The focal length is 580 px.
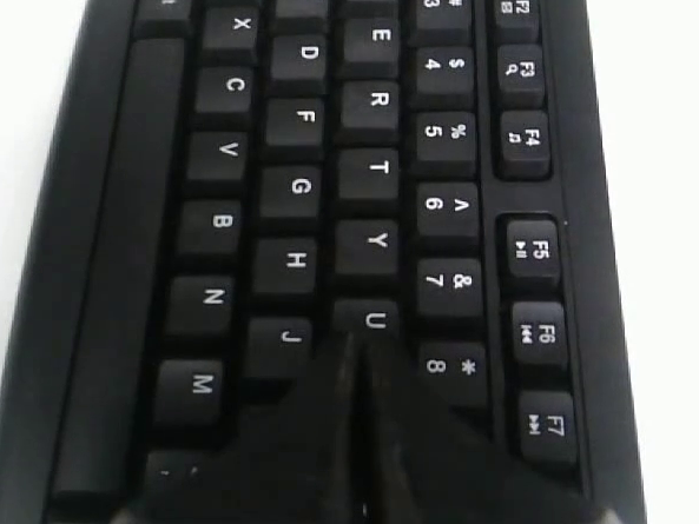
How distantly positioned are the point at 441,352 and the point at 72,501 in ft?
0.28

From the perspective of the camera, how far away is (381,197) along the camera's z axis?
0.455 ft

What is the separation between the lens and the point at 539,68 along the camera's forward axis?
14.5cm

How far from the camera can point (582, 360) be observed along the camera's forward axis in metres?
0.13

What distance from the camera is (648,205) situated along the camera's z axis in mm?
157

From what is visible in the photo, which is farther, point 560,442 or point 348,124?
point 348,124

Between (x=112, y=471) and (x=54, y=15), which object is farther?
(x=54, y=15)

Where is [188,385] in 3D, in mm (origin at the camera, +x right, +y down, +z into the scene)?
(-35, 27, 129)

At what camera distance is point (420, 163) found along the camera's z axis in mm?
141

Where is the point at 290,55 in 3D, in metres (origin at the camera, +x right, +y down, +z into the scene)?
(-0.016, -0.054, 0.152)

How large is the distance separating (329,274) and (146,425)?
0.05m

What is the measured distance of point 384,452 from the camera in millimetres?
72

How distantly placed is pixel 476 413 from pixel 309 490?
7.0 cm

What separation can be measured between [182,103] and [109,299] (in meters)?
0.05

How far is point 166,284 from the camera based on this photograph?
0.456ft

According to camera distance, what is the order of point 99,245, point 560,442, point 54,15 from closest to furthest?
point 560,442, point 99,245, point 54,15

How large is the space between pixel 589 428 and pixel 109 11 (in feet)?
0.54

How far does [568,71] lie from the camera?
14.7 cm

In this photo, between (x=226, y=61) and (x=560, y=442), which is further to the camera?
(x=226, y=61)

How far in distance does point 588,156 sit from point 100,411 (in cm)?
12.8

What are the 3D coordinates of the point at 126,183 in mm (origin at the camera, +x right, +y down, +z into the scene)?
(-56, -20, 147)

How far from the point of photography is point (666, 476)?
0.14m

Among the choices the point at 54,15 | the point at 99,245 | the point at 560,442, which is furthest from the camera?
the point at 54,15
